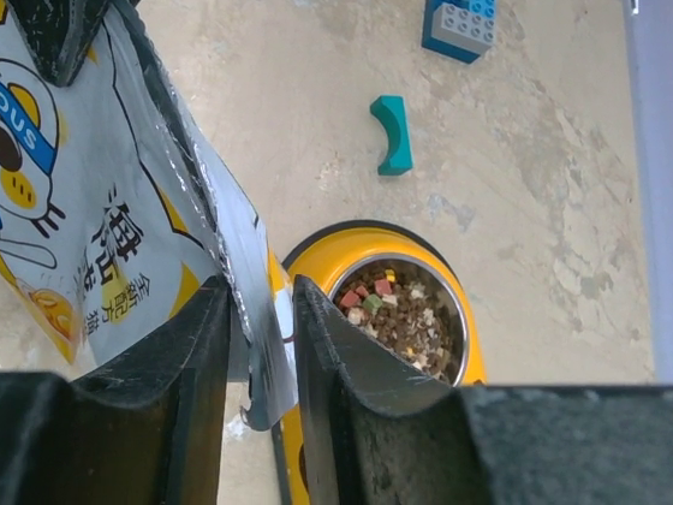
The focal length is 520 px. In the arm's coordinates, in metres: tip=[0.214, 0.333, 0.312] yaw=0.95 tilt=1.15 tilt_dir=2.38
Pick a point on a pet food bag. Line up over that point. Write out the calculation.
Pet food bag: pixel (70, 165)
Spot straight below the gripper: (258, 315)
Offset right in the picture ≈ -0.061 m
Offset up in the picture ≈ 0.066 m
Picture right, in the arm's axes = (cos(yaw), sin(yaw)) = (cos(0.95), sin(0.95)) = (0.582, 0.813)
Picture up, in the arm's axes = (-sin(yaw), cos(yaw)) = (-0.813, 0.582)
Move = offset right × picture right + offset up × picture up = -0.061 × (0.582, 0.813) + 0.066 × (-0.813, 0.582) = (-0.089, -0.011) m
Goal = tip + move = (0.214, 0.333) + (-0.089, -0.011) = (0.125, 0.322) m
Length of the move = √((-0.089)² + (-0.011)²) = 0.090 m
Lined up to begin with (within 0.02 m)? 0.090 ≥ 0.02, so no
